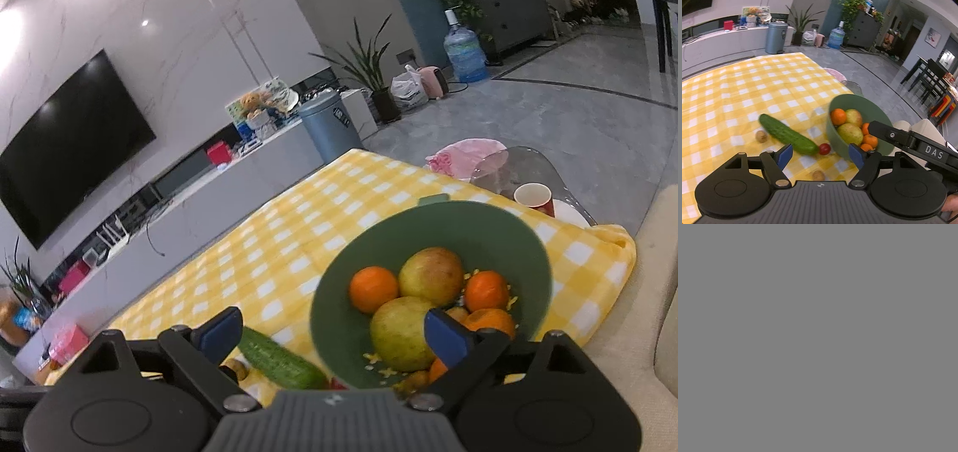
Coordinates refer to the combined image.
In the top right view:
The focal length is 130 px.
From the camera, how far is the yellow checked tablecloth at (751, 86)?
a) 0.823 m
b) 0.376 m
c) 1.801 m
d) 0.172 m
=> b
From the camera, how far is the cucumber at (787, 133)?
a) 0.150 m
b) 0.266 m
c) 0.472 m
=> b
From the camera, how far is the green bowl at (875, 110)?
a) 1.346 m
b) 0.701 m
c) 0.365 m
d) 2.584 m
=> c
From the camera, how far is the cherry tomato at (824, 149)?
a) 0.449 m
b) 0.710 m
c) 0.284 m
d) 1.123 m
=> c
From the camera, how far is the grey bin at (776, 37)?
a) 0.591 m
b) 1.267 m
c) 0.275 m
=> b
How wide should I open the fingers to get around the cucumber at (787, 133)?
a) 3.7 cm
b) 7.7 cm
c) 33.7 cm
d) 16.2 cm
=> a
